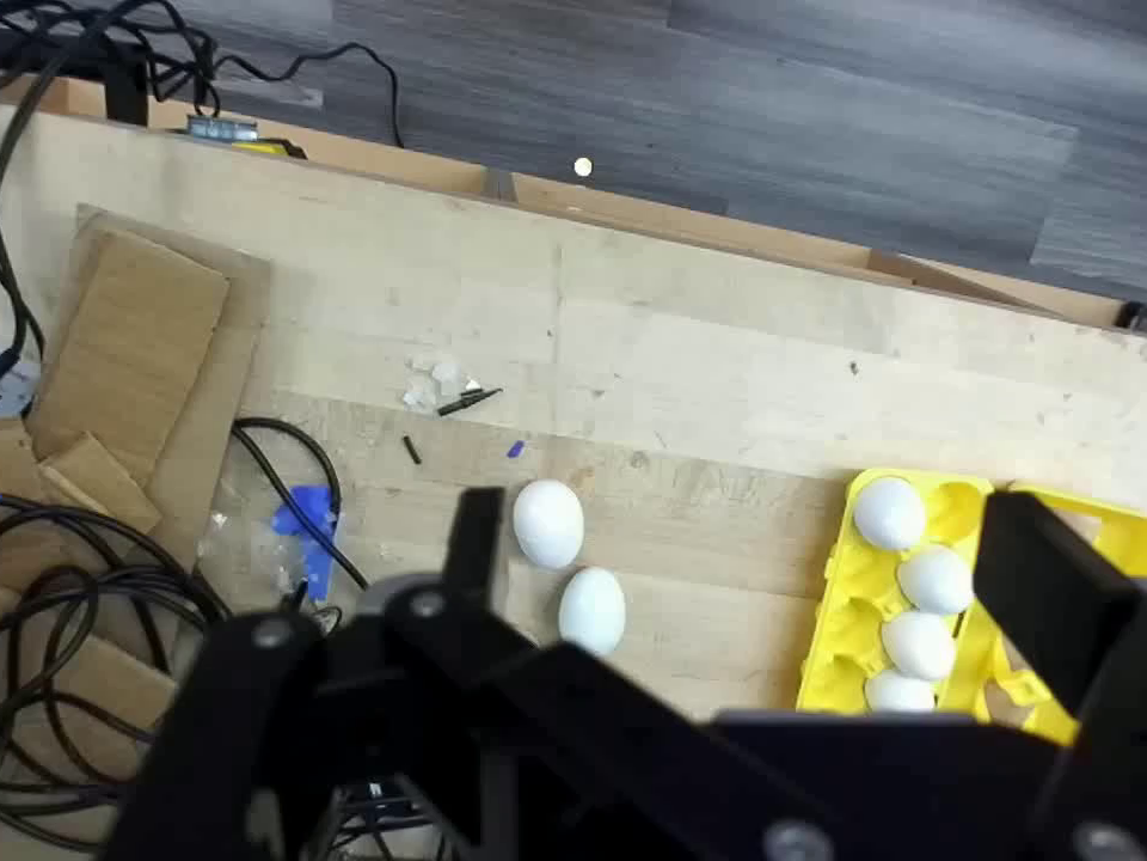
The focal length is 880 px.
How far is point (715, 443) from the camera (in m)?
0.588
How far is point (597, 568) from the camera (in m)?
0.613
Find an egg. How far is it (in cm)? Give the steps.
Position in the image: (546, 510)
Opposite edges: (548, 480), (548, 567)
Span in pixels = 567 - 480 = 87 px
Actual span ≈ 5.7 cm
Distance from the camera = focal length × actual span / span in pixels = 880 × 5.7 / 87 = 57.7 cm
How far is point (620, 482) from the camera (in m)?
0.592
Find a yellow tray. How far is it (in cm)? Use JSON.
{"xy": [865, 602], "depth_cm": 61.5}
